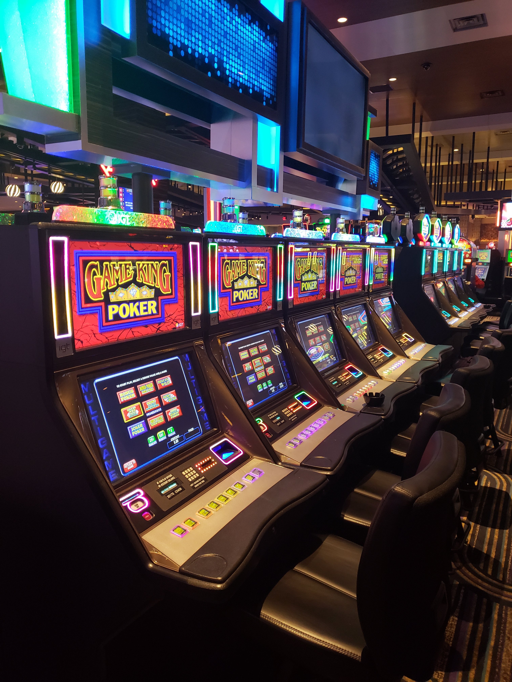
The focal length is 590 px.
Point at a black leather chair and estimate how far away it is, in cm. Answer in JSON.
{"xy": [413, 455], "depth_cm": 210.0}
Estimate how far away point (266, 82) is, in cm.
252.9
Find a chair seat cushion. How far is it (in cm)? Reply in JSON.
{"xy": [321, 599], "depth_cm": 178.3}
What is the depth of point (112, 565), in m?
1.671
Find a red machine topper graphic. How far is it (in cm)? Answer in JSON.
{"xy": [124, 290], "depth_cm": 187.9}
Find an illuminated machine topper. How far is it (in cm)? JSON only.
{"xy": [112, 217], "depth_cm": 184.9}
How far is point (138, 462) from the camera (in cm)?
186.7
